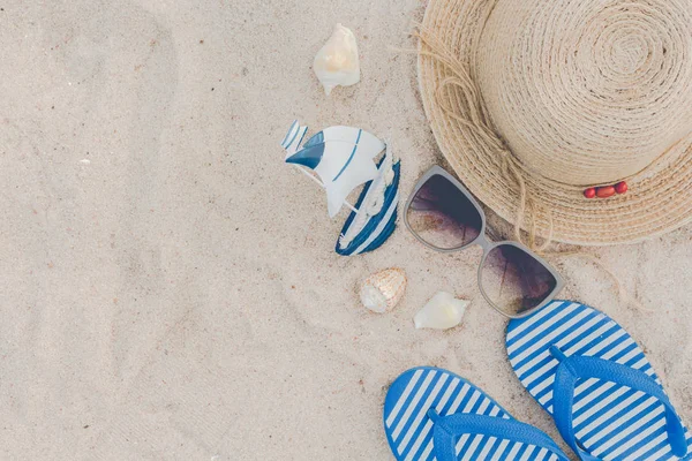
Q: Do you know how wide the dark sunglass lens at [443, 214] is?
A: About 59 mm
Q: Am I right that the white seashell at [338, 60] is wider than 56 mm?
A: No
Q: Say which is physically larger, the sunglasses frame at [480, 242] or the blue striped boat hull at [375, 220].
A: The sunglasses frame
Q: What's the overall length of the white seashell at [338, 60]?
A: About 55 mm
